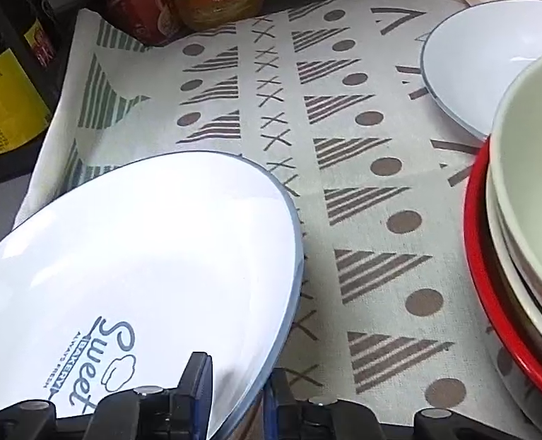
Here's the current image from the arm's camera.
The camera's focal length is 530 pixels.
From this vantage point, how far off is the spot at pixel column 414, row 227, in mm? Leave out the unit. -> 268
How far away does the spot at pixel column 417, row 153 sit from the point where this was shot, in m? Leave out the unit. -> 0.30
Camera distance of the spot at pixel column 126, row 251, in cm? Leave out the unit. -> 22
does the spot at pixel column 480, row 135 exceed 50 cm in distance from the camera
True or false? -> False
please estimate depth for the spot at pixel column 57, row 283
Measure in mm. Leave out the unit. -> 219
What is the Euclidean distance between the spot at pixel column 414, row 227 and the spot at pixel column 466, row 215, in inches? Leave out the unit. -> 4
